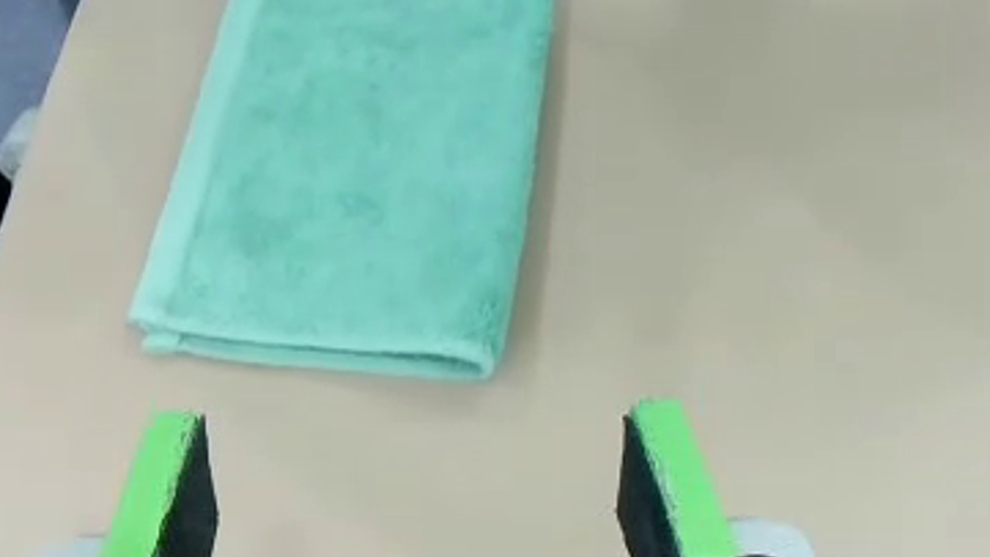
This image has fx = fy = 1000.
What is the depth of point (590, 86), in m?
0.467
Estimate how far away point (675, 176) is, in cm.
43.9
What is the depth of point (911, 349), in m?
0.386
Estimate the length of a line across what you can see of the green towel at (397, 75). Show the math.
Physical size ≈ 16.8 cm
Opposite edges: (214, 52), (540, 94)
Size in the image = √((540 - 214)² + (94 - 52)²) = 329 px
